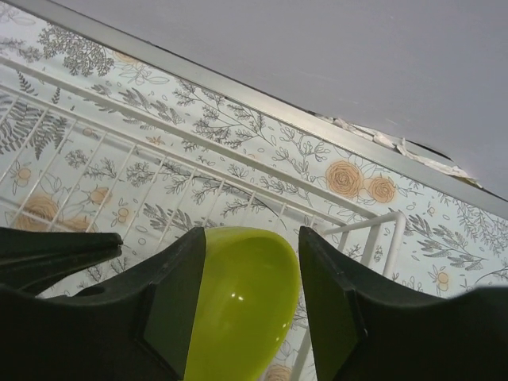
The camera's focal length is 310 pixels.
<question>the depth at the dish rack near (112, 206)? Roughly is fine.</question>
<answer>286 millimetres</answer>
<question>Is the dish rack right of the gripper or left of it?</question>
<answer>left</answer>
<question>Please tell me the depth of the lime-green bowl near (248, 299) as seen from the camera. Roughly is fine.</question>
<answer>216 millimetres</answer>
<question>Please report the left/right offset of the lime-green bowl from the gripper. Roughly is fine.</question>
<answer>left by 3 millimetres</answer>
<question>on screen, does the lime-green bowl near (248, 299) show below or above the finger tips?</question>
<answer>below</answer>
